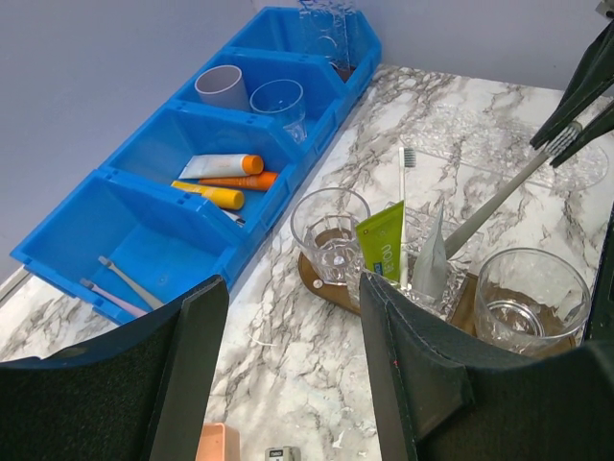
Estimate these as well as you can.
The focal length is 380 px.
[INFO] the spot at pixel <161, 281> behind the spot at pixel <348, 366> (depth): 10.8 centimetres
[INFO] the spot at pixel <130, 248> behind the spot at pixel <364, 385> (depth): 16.9 centimetres
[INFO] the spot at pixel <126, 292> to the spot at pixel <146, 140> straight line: 22.7 centimetres
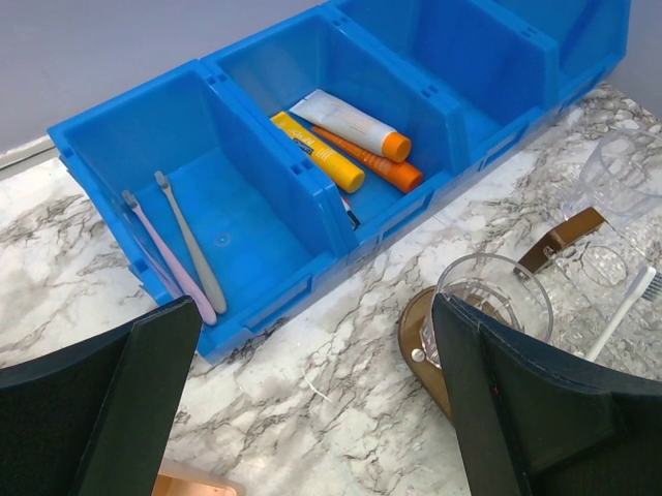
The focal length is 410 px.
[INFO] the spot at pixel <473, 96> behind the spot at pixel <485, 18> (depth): 7.4 centimetres
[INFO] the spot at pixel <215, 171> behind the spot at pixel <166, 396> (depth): 34.5 centimetres
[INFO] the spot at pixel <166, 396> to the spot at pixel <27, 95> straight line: 49.2 centimetres
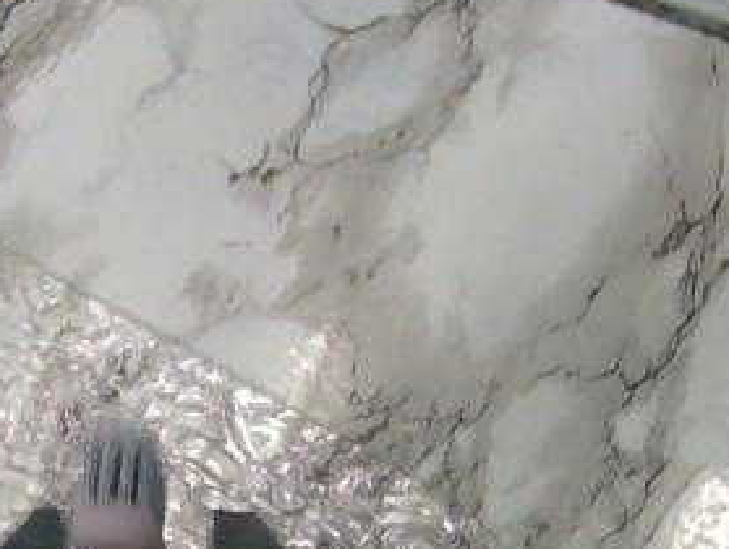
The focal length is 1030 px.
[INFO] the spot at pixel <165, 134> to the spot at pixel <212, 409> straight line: 8.5 centimetres
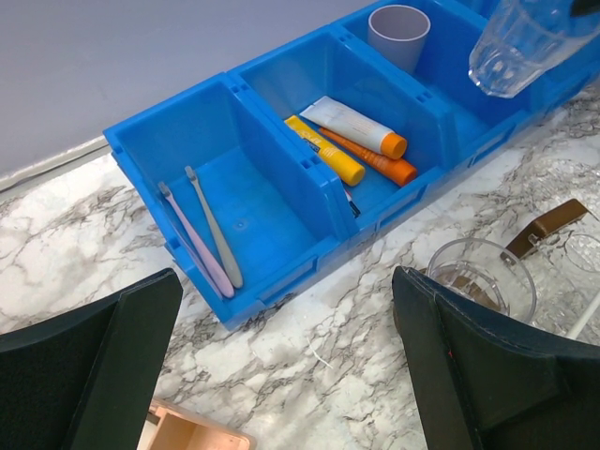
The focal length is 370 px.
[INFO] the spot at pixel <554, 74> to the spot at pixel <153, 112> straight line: 57.3 centimetres
